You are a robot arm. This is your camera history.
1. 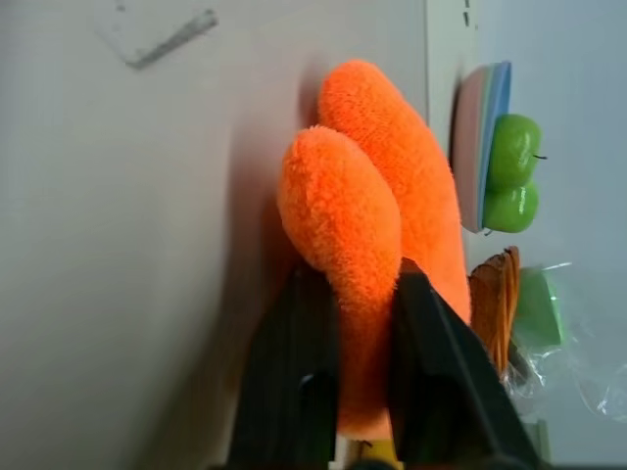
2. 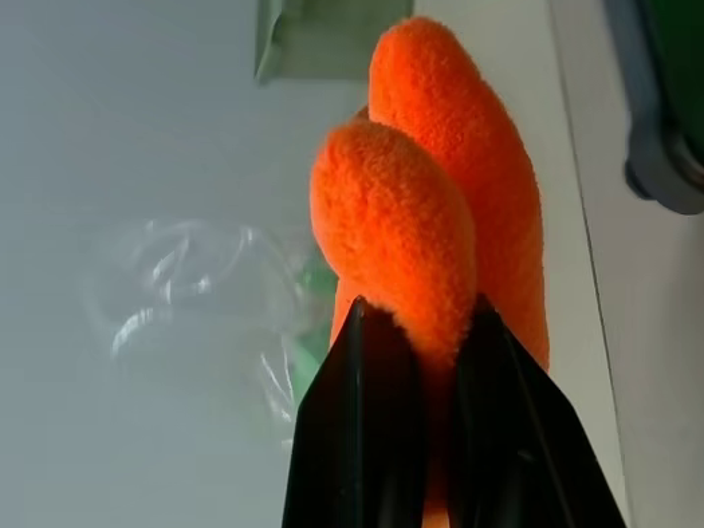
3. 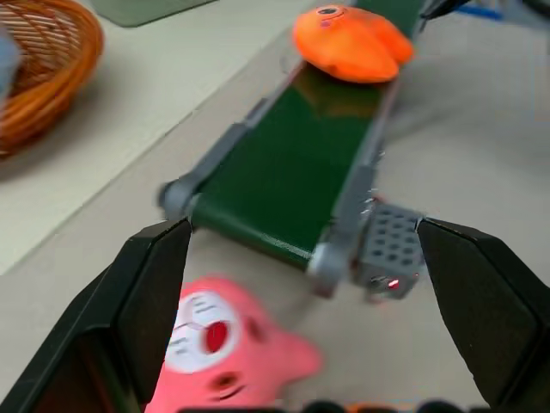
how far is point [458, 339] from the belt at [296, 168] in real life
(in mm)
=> roughly 161 mm
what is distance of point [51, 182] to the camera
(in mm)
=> Approximately 295 mm.
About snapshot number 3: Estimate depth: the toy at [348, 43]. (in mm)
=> The toy at [348, 43] sits about 286 mm away.
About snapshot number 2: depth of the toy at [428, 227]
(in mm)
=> About 68 mm.
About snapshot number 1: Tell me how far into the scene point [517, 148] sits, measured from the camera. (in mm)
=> The camera is 361 mm from point [517, 148].
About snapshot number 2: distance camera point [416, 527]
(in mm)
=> 67 mm from the camera.
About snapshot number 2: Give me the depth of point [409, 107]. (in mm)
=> It's roughly 93 mm from the lens.
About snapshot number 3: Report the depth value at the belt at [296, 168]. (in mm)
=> It's roughly 228 mm from the lens.
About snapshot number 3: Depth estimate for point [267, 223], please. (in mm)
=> About 199 mm from the camera.
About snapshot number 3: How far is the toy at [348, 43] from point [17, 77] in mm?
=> About 327 mm, straight-line.
